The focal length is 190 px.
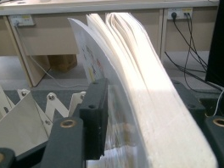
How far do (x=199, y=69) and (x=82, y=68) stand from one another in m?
1.160

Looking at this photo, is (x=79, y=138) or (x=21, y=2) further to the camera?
(x=21, y=2)

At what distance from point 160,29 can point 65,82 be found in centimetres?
99.4

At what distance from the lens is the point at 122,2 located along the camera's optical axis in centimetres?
126.2

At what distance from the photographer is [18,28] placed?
56.58 inches

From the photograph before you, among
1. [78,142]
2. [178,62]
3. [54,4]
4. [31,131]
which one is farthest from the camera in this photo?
[178,62]

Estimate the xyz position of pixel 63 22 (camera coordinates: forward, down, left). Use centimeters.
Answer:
(137.3, -45.8, 36.2)

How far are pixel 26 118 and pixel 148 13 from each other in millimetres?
1219

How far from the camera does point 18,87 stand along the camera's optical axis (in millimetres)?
1769

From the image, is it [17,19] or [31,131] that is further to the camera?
[17,19]

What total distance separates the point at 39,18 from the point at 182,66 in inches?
51.31

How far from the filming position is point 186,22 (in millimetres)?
1298

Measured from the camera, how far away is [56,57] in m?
1.872

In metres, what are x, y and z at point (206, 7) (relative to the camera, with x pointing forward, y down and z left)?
(1.227, -0.520, -0.648)

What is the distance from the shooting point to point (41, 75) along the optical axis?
181.6 centimetres

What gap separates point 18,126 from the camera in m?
0.253

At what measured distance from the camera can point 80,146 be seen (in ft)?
0.191

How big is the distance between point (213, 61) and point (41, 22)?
4.146 feet

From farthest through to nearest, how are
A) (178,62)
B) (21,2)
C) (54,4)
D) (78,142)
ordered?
(178,62) → (21,2) → (54,4) → (78,142)

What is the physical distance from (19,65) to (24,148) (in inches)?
83.98

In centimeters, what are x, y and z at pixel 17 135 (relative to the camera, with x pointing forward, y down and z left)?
(25.3, 6.9, 12.8)

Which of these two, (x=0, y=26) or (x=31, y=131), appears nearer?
(x=31, y=131)

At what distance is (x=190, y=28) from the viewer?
1.315 meters
